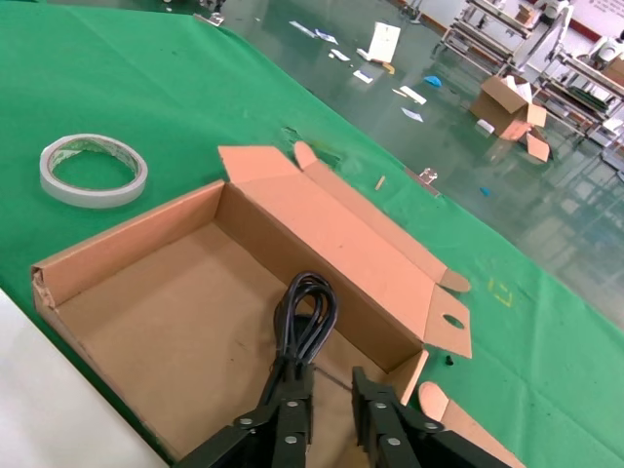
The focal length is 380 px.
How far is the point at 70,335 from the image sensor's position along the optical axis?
0.823 feet

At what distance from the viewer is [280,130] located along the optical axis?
1.917 feet

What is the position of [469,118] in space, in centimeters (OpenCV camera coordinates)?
(167.4, -127.2, 409.7)

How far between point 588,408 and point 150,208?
0.54 meters

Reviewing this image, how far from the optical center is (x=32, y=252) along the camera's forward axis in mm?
291

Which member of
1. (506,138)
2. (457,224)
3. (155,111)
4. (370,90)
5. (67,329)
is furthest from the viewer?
(506,138)

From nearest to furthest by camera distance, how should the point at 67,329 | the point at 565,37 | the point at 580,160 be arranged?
the point at 67,329 < the point at 580,160 < the point at 565,37

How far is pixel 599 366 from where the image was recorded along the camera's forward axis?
520mm

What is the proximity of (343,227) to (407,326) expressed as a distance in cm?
14.6

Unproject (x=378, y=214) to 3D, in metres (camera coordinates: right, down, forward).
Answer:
(0.089, -0.031, 0.528)

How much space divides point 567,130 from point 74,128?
6673 mm

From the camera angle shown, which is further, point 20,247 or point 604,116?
point 604,116

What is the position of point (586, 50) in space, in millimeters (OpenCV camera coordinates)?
(4056, -2775, 5626)

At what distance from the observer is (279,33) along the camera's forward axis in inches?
130.47

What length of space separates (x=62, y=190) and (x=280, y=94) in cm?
43.4

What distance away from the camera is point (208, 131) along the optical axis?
502 millimetres

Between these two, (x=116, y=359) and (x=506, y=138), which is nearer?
(x=116, y=359)

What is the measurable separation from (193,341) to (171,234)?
10.2 centimetres

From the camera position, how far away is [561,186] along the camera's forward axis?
4006 millimetres

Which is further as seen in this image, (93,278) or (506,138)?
(506,138)

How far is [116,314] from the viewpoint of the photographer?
284 millimetres

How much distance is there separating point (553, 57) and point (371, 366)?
6838 mm

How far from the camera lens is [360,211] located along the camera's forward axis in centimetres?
51.1
